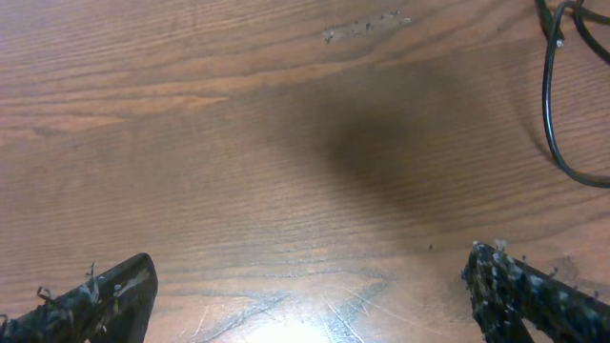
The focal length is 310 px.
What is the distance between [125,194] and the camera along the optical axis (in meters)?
0.285

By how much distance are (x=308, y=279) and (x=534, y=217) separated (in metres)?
0.181

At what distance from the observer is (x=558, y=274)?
0.224m

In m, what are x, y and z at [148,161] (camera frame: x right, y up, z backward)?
(-0.145, 0.008, -0.290)

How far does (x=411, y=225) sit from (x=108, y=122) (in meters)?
0.300

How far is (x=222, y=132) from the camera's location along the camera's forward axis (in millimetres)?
286

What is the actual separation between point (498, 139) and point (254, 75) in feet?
0.725

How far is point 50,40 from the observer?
1.105ft

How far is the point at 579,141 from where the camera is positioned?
24.3 centimetres

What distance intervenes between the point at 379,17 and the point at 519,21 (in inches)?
4.81

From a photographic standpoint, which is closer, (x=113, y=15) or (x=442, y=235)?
(x=442, y=235)

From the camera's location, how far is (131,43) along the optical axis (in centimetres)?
32.2

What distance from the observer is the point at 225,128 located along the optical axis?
0.287 m

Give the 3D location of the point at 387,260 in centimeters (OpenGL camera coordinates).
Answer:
(6.7, -7.1, -24.3)

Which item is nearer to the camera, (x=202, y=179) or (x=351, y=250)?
(x=351, y=250)

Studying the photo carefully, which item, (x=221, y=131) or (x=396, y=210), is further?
(x=221, y=131)

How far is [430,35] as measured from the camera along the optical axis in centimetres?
28.1
